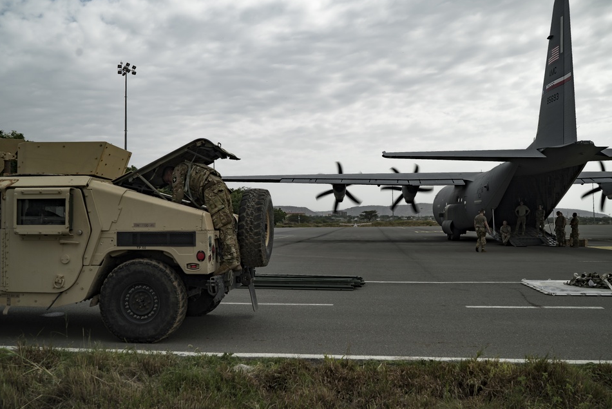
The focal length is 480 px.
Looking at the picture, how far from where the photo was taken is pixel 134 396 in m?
3.85

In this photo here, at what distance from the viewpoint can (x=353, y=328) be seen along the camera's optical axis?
6.83 meters

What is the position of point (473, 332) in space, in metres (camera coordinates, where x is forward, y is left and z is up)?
(6.56, -2.30, -1.77)

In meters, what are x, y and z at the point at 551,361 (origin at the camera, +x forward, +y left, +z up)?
(4.84, -2.49, -1.60)

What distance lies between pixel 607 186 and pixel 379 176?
14.2 metres

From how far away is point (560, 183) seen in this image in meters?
23.6

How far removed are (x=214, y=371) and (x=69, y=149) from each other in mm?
3910

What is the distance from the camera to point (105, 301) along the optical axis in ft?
19.4

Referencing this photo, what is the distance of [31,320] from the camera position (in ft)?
24.3

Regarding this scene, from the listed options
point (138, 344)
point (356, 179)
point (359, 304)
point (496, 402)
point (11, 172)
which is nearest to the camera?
point (496, 402)

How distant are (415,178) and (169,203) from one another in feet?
78.8

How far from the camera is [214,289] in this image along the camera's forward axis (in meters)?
6.03

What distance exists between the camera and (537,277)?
12.0m

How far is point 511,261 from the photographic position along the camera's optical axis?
16327 mm

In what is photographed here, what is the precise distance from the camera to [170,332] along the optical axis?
588cm

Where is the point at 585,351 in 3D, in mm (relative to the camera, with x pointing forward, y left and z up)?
(5559, -3267, -1715)

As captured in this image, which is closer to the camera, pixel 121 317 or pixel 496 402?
pixel 496 402

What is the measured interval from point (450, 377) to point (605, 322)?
4.14 m

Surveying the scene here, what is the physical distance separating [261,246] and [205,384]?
2.61m

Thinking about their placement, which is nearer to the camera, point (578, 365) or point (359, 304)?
point (578, 365)

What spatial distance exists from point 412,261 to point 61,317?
12061mm

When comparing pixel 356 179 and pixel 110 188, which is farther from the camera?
pixel 356 179

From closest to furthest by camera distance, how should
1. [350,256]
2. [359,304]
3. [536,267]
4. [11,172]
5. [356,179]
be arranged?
1. [11,172]
2. [359,304]
3. [536,267]
4. [350,256]
5. [356,179]
